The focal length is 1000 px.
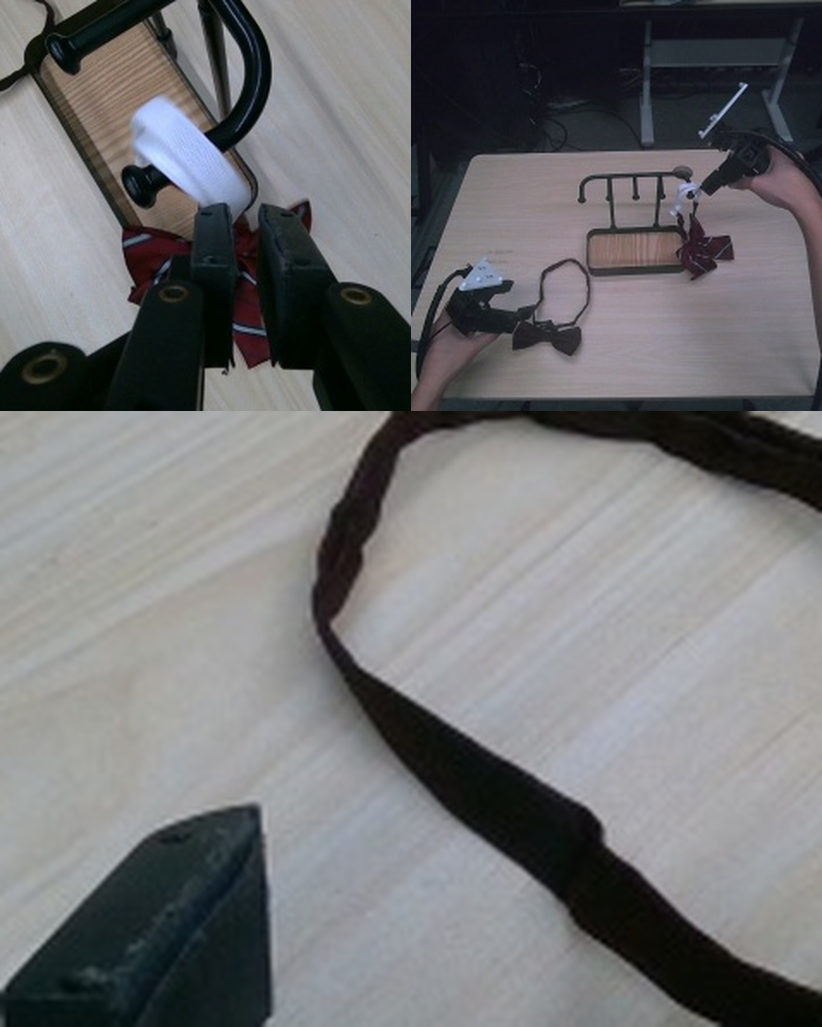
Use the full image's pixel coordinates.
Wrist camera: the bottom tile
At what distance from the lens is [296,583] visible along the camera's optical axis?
19.4 centimetres

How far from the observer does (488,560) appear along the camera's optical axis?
0.638 feet

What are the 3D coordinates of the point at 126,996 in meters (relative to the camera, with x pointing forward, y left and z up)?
(0.069, 0.020, -0.019)

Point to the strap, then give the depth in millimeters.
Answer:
[723,468], 202 millimeters

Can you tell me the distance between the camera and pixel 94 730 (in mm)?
178

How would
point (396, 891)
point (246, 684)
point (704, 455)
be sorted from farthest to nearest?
point (704, 455), point (246, 684), point (396, 891)

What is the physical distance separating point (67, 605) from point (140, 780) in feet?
0.139

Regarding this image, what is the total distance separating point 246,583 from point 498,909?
0.081m

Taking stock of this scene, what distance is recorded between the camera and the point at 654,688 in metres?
0.176

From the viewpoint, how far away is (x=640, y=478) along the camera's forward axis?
204 mm

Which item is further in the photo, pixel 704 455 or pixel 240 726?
pixel 704 455

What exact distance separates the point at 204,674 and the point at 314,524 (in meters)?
0.040

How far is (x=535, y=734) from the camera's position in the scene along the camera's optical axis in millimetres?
173

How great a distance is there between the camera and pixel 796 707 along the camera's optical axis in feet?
0.565

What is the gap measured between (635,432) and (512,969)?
0.388ft

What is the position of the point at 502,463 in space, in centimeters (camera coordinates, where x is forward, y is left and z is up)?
(20.8, -1.9, 5.2)

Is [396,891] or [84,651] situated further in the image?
[84,651]

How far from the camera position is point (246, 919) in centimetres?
9.3
